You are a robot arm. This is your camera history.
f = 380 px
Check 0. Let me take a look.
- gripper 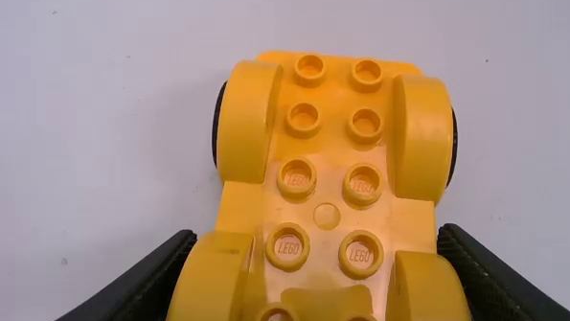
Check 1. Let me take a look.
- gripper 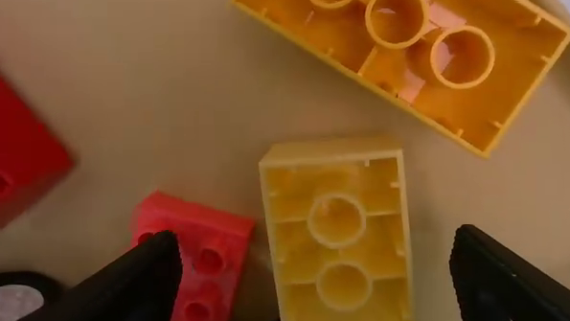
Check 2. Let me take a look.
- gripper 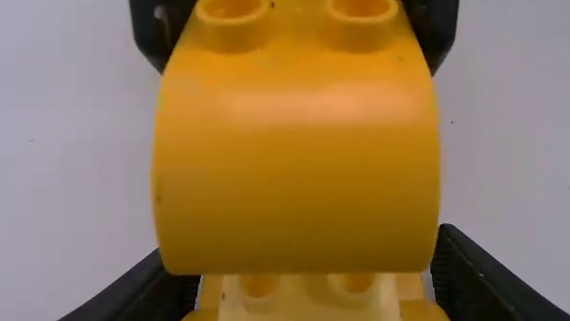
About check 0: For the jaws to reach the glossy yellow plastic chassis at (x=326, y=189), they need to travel 2 millimeters to the right, 19 millimeters up and 1 millimeter back.
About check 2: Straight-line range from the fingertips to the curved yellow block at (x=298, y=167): 60 millimeters.
